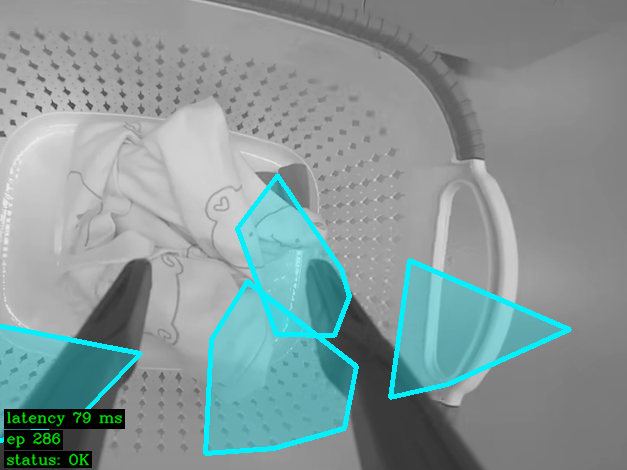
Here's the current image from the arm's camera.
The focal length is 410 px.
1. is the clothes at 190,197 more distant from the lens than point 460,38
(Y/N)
N
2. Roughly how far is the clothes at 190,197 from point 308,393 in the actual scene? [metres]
0.149
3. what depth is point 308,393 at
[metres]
0.272
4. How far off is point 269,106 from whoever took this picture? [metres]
0.256
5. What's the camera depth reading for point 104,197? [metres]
0.248
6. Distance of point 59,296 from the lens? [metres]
0.266
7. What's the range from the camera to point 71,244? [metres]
0.246
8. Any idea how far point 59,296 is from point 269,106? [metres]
0.203
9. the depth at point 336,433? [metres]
0.235
